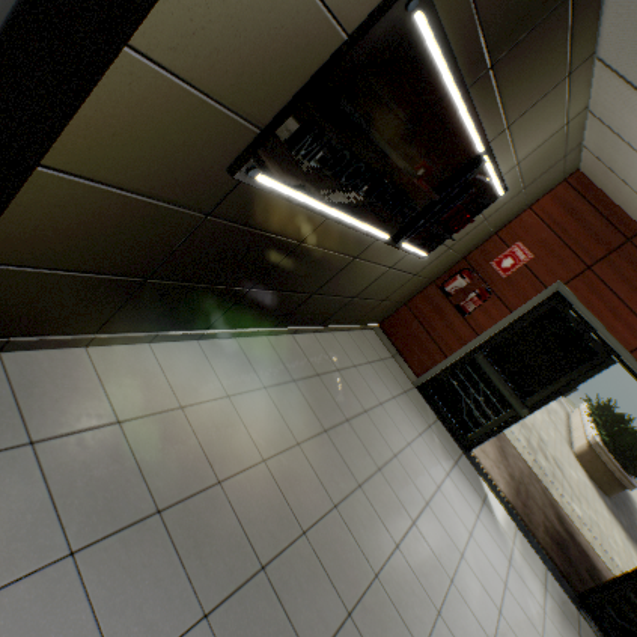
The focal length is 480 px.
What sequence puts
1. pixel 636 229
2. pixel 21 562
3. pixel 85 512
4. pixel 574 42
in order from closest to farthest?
pixel 21 562 < pixel 85 512 < pixel 574 42 < pixel 636 229

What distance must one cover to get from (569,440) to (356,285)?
17571 millimetres

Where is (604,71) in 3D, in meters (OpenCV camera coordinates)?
(1.98, -1.74, 3.44)

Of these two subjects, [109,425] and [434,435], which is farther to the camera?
[434,435]

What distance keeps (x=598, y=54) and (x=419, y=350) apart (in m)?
4.27

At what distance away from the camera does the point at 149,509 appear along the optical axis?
7.85ft

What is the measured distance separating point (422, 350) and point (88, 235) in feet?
18.3

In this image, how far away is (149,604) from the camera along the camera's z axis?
6.96 feet

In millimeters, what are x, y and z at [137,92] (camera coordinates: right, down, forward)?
(-593, -742, 1464)

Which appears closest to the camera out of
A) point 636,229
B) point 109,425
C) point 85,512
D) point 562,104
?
point 85,512

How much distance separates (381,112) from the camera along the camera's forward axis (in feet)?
7.64

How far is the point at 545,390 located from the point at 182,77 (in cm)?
622

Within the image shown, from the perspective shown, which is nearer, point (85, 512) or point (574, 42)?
point (85, 512)

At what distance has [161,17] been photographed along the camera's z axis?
130 cm

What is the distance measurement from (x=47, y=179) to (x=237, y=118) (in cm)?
75

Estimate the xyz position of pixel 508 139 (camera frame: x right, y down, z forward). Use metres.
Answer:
(1.47, -1.42, 3.83)

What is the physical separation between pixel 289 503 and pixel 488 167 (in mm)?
2933

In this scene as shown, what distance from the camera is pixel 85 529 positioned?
2077 millimetres

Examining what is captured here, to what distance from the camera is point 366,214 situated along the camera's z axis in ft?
10.9

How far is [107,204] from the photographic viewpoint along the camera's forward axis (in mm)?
1818

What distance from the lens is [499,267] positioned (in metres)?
6.49

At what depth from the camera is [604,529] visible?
13.5 meters

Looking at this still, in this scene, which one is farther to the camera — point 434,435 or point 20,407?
point 434,435
